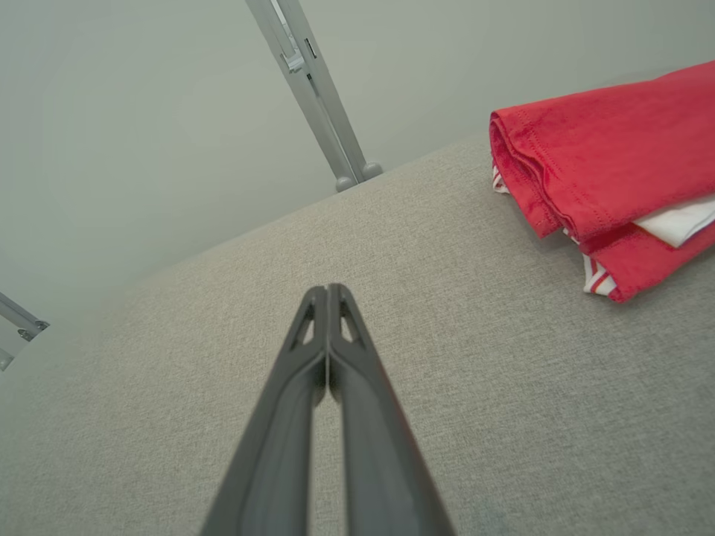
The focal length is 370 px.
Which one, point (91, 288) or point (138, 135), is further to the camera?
point (91, 288)

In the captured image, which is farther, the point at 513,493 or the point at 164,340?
the point at 164,340

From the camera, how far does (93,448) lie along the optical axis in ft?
0.998

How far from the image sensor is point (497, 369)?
23.1 centimetres

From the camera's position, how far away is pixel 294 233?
431 mm

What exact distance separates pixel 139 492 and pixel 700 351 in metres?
0.368

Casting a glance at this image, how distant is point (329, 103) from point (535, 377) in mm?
500

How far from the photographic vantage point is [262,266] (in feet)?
1.319

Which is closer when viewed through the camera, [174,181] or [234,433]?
[234,433]

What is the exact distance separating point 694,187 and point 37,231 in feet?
3.158

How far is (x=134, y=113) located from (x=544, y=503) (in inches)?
27.40

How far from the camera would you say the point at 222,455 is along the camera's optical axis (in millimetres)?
255

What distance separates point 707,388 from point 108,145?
77.1 cm

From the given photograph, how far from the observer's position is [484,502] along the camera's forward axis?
19.0cm

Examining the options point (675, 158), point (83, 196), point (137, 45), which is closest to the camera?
point (675, 158)

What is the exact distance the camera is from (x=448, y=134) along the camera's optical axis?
627 millimetres

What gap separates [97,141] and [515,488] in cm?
73.5

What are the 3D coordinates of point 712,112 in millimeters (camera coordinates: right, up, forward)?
(217, 95, 237)

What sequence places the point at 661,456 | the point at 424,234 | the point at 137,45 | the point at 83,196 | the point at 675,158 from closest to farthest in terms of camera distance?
the point at 661,456 < the point at 675,158 < the point at 424,234 < the point at 137,45 < the point at 83,196

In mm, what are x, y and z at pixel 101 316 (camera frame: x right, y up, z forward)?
(-370, -70, 489)

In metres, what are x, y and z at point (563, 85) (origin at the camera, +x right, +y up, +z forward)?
(0.316, 0.281, 0.593)

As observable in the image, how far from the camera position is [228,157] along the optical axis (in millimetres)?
616

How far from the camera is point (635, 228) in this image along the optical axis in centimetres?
22.8
